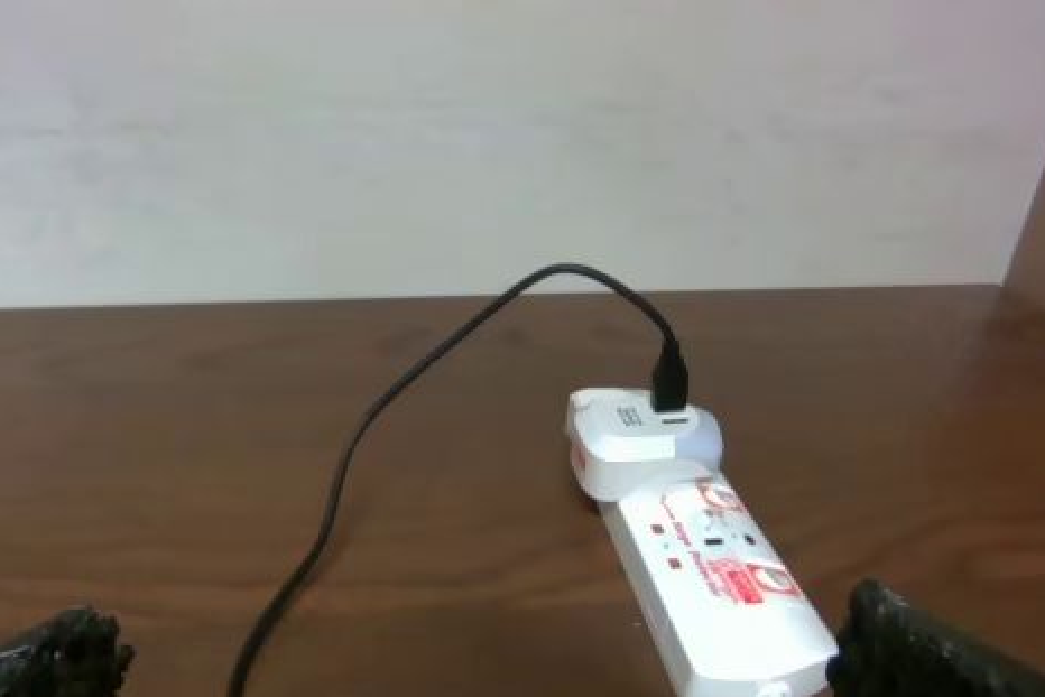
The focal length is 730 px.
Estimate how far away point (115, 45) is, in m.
0.51
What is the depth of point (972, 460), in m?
0.43
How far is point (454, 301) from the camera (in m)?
0.62
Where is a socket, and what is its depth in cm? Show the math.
Location: (709, 570)
Edges: (648, 623), (785, 567)
Size in the image = √((785 − 648)² + (623 − 567)²) = 148 px
Actual size ≈ 6.5 cm
Distance = focal length × actual size / size in the image = 730 × 6.5 / 148 = 32.1 cm
